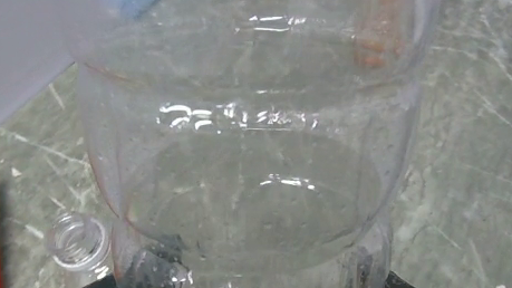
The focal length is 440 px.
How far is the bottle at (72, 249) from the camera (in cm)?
23.1
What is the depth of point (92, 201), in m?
0.506
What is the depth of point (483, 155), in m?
0.472
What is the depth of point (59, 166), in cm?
53.9
